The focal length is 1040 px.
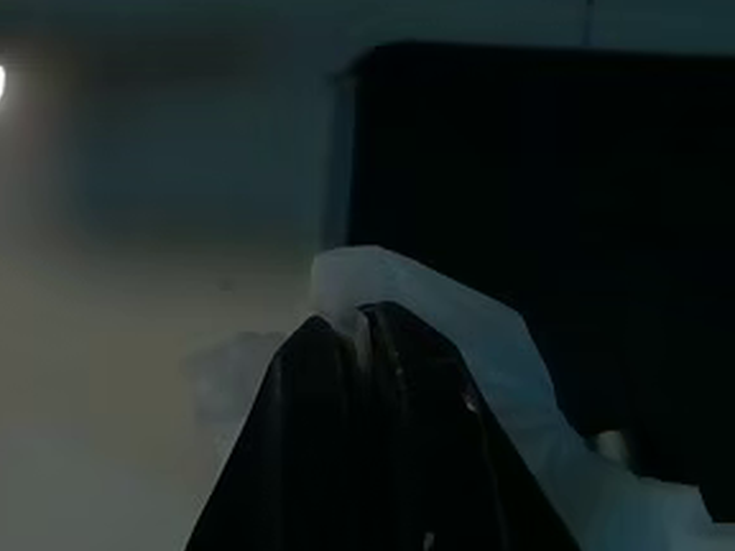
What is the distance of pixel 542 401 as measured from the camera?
0.440 ft

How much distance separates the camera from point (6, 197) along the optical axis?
2.313 ft

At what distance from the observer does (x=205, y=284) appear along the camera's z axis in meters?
0.677

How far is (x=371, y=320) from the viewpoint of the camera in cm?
11.2

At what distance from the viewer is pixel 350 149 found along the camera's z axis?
0.662m

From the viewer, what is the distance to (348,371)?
0.097m

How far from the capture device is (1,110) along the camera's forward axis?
70.7 cm
